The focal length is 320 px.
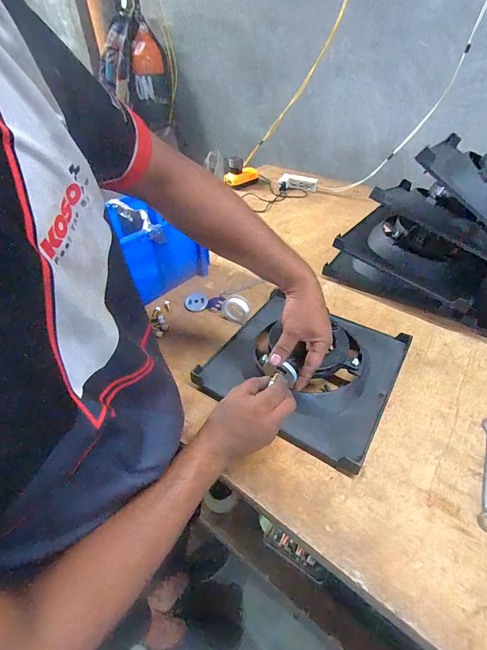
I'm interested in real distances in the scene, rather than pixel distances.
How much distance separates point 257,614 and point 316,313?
0.984 metres

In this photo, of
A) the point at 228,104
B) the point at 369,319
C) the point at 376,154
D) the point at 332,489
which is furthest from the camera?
the point at 228,104

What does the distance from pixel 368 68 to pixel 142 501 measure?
1.403 meters

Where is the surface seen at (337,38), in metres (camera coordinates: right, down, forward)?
(0.309, -0.944, 1.071)

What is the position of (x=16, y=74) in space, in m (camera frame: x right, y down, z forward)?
(-0.144, -0.158, 0.205)

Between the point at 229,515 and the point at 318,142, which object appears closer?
the point at 229,515

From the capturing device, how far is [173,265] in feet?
2.459

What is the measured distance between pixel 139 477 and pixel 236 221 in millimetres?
316

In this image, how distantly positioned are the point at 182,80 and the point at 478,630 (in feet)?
6.290

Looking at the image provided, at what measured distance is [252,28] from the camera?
124.5 centimetres

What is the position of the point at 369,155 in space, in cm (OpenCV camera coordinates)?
(50.1, -67.5, 129.1)

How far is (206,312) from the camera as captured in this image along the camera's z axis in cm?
72.0

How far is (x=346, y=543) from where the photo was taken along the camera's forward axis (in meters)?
0.393

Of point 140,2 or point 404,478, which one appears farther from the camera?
point 140,2

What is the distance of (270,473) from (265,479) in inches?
0.47

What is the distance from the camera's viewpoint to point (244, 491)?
44.1 cm

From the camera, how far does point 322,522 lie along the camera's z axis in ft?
1.350

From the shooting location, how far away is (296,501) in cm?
43.0

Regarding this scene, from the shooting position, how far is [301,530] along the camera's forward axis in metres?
0.405

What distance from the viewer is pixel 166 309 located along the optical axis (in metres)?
0.722

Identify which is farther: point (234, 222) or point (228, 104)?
point (228, 104)

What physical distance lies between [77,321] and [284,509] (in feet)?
1.144

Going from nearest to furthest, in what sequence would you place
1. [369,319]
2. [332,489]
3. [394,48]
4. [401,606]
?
[401,606], [332,489], [369,319], [394,48]
